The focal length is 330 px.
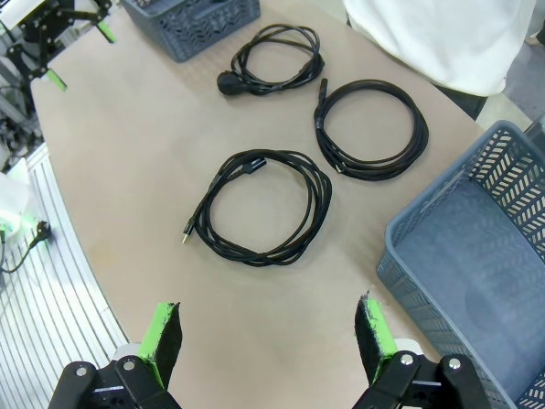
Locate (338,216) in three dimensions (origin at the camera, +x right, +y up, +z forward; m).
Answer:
(0.085, -0.015, 0.419)

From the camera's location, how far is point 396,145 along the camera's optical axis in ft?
1.465

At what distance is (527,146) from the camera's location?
0.289 metres

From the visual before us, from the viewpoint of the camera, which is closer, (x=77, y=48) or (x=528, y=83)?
(x=77, y=48)

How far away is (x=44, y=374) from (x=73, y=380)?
0.690 metres

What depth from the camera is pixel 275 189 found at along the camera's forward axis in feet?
1.460

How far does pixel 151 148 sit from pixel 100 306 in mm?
326

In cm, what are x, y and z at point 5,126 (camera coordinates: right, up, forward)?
(-179.9, 54.6, 167.3)

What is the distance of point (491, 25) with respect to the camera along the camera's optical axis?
1.104 feet

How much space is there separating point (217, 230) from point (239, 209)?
41 millimetres

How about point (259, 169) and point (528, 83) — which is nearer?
point (259, 169)

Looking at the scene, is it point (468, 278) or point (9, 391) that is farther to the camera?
point (9, 391)

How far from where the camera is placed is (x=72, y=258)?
2.012 ft

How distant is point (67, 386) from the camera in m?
0.072

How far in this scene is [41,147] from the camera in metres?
0.755

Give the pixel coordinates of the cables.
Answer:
(266, 209)

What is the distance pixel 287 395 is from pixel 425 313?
0.186m

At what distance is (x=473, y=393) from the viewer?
70mm
